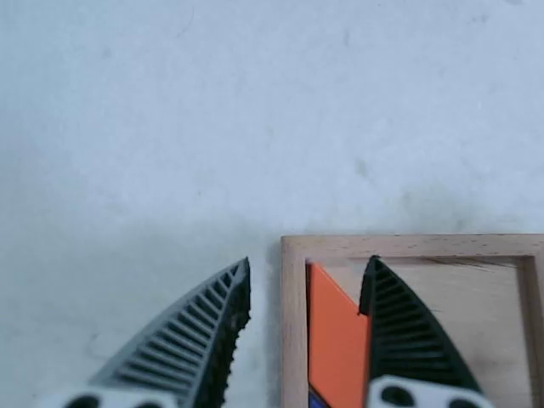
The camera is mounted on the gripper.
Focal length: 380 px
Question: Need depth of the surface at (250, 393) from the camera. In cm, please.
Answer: About 15.4 cm

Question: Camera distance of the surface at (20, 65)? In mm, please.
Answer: About 185 mm

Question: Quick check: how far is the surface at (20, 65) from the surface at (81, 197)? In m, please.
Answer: About 0.075 m

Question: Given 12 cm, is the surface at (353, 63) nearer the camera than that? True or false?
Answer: False

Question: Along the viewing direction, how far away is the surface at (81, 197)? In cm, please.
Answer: About 17.0 cm

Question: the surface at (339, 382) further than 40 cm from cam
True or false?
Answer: False

